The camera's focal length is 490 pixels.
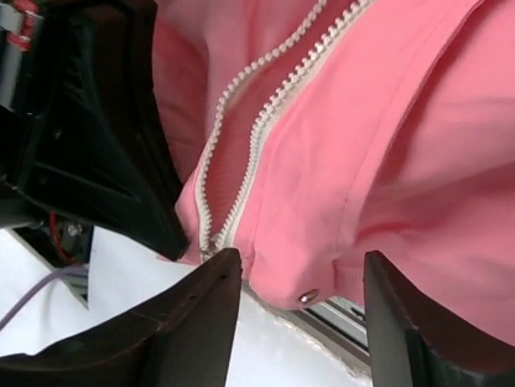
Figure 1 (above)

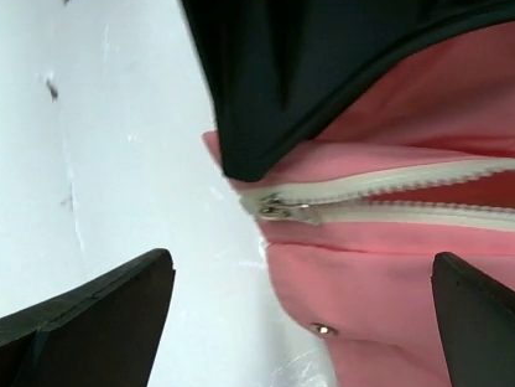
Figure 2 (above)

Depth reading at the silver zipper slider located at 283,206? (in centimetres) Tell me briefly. 18 cm, roughly.
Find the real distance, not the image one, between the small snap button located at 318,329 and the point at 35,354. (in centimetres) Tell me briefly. About 13 cm.
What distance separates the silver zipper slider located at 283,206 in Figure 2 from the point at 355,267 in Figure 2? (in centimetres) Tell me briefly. Estimated: 4 cm.
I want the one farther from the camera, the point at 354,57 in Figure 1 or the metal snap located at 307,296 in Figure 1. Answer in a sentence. The metal snap located at 307,296 in Figure 1 is more distant.
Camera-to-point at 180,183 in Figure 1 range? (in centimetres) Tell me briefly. About 26 cm.
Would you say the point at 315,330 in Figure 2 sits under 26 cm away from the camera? yes
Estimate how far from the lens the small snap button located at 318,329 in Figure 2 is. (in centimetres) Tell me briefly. 20 cm from the camera.
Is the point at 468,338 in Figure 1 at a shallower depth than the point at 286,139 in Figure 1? yes
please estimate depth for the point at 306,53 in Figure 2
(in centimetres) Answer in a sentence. I'd estimate 13 cm.
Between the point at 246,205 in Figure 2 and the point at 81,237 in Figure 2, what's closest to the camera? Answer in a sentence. The point at 246,205 in Figure 2 is closer to the camera.
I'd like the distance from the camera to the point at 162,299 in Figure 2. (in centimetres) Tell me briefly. Depth: 14 cm.
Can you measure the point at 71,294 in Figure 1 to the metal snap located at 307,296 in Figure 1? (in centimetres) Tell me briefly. ~36 cm
